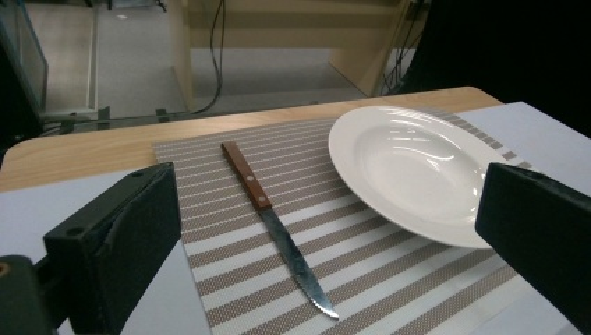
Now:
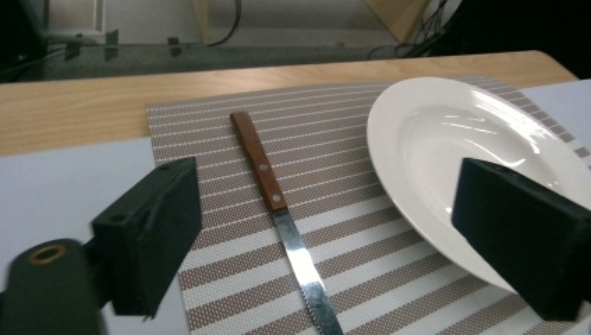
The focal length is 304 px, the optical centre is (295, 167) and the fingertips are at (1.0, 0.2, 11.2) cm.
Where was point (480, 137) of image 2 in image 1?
[417, 144]
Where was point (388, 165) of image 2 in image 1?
[349, 171]
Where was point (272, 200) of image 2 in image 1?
[259, 201]
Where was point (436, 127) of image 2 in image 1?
[384, 142]
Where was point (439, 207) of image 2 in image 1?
[395, 199]
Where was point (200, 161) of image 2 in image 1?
[198, 179]
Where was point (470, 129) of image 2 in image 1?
[409, 139]
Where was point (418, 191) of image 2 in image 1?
[376, 188]
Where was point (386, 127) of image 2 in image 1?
[344, 144]
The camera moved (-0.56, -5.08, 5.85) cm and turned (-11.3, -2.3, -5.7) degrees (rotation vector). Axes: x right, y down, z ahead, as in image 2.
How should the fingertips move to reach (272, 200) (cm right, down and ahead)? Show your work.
Match in image 1: (259, 201)
Lens distortion: small
Corrected for the turn = (259, 201) rotated by (11.3, 2.3, 5.7) degrees = (271, 138)
Disparity in y = 138 - 200 = -62 px
Pixels from centre = 138 - 167 = -29 px
Depth = (focal length * move down - pixels from centre * move ahead) / disparity = (304 * (-5.08) - (-29) * 5.85) / (-62) = (-1544.32 - (-169.65)) / (-62) = -1374.67 / (-62) = 22.2 cm
Right of the camera = (x - centre x) * depth / focal length = (272 - 295) * 22.2 / 304 = -1.7 cm
Down from the camera = (y - centre y) * depth / focal length = (200 - 167) * 22.2 / 304 = 2.4 cm
Offset = (right, down, depth) - fingertips = (-1.7, 2.4, 22.2) - (1.0, 0.2, 11.2) = (-2.7, 2.2, 11.0) cm
Is that point where the fingertips would close? no
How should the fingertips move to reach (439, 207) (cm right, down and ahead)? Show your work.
Match in image 1: (395, 199)
Lens distortion: small
Corrected for the turn = (395, 199) rotated by (11.3, 2.3, 5.7) degrees = (408, 149)
Disparity in y = 149 - 207 = -58 px
Pixels from centre = 149 - 167 = -18 px
Depth = (focal length * move down - pixels from centre * move ahead) / disparity = (304 * (-5.08) - (-18) * 5.85) / (-58) = (-1544.32 - (-105.3)) / (-58) = -1439.02 / (-58) = 24.8 cm
Right of the camera = (x - centre x) * depth / focal length = (439 - 295) * 24.8 / 304 = 11.7 cm
Down from the camera = (y - centre y) * depth / focal length = (207 - 167) * 24.8 / 304 = 3.3 cm
Offset = (right, down, depth) - fingertips = (11.7, 3.3, 24.8) - (1.0, 0.2, 11.2) = (10.7, 3.1, 13.6) cm
Is that point where the fingertips would close? no
